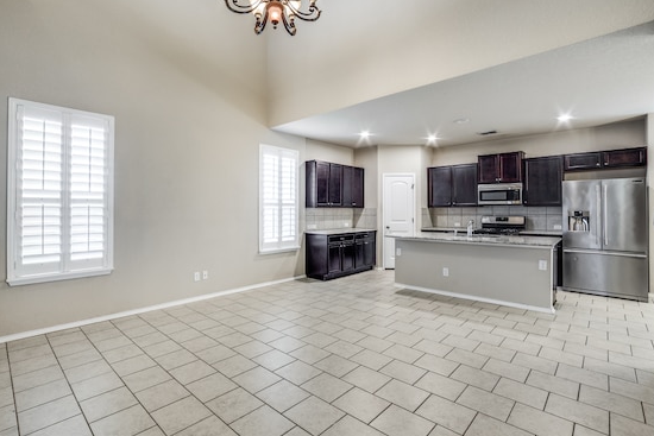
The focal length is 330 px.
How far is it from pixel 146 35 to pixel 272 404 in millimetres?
4570

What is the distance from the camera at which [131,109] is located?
13.5ft

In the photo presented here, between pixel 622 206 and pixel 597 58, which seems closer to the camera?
pixel 597 58

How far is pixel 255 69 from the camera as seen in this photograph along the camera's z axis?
560 centimetres

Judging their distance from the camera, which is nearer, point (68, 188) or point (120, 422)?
point (120, 422)

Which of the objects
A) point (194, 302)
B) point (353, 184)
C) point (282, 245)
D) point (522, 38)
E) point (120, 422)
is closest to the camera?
point (120, 422)

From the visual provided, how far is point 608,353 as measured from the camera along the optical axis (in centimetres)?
310

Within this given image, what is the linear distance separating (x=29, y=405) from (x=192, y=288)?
256 centimetres

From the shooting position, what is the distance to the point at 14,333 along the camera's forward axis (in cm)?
331

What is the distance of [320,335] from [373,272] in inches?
148

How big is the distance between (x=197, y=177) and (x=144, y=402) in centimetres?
320

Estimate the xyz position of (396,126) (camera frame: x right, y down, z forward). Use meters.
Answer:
(1.19, -1.56, 5.76)

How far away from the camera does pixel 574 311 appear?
436cm

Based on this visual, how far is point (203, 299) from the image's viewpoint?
15.8ft

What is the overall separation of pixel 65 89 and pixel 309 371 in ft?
12.8

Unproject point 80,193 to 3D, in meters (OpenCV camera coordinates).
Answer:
(-2.76, -0.28, 3.67)

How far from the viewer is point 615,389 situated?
2.48 meters

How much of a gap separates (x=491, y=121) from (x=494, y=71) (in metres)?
2.13

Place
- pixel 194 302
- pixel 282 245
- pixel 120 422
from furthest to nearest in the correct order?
1. pixel 282 245
2. pixel 194 302
3. pixel 120 422

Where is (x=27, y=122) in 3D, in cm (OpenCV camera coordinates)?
(-306, -97, 335)

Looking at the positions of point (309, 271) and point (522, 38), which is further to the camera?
point (309, 271)

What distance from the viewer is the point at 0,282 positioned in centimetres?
322

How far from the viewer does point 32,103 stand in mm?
3373
